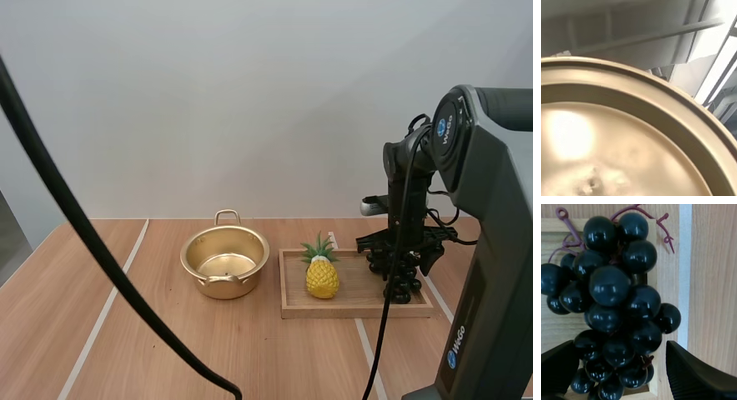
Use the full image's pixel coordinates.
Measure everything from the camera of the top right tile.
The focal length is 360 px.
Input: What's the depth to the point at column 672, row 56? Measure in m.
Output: The camera is 2.759 meters from the point at column 672, row 56.
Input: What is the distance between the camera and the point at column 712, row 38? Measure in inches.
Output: Roughly 104.2 inches from the viewpoint.
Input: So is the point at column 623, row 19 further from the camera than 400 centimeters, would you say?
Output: nope
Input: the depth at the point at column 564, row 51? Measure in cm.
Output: I'd say 230.0 centimeters.
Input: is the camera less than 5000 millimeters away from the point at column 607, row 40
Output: yep
